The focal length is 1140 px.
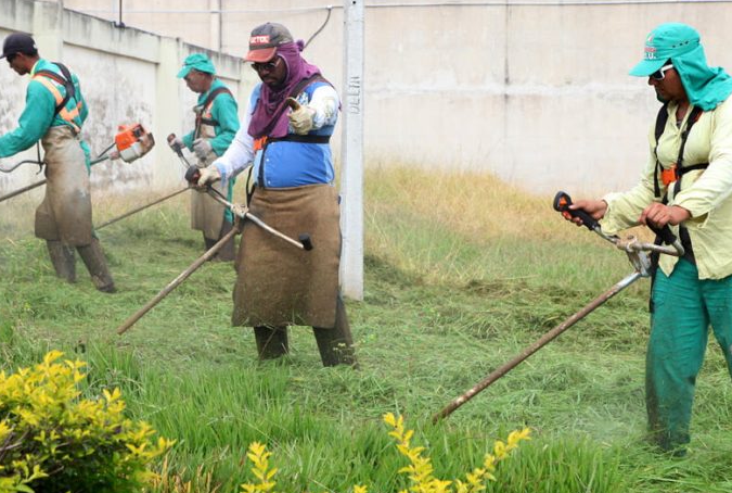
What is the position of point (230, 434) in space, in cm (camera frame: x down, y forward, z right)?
(67, 406, -48)

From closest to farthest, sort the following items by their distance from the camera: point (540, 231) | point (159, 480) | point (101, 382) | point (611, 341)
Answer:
point (159, 480) < point (101, 382) < point (611, 341) < point (540, 231)

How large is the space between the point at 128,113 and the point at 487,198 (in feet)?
15.8

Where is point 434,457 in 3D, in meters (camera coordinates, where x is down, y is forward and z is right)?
(0.69, 3.72, 0.22)

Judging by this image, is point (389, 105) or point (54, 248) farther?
point (389, 105)

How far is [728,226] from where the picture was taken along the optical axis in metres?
4.13

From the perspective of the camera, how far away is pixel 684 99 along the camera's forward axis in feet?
14.0

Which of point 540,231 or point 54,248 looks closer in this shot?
point 54,248

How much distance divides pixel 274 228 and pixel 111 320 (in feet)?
5.58

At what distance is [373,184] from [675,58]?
11.1 metres

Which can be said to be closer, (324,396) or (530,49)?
(324,396)

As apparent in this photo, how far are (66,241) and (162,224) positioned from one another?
3.30 m

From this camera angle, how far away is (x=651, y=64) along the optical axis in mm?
4168

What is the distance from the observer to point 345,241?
8.58 metres

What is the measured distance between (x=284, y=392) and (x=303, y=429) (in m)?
0.78

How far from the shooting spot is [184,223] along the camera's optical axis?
11.3 metres

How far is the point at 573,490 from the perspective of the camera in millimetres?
3472

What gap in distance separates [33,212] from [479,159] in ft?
30.7

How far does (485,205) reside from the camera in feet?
47.4

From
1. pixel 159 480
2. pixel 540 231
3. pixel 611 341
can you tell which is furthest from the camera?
pixel 540 231

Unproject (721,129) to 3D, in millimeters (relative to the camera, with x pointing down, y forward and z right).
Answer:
(-418, 4056, 1275)

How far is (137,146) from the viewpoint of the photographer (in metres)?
7.79

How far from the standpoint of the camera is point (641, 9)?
732 inches
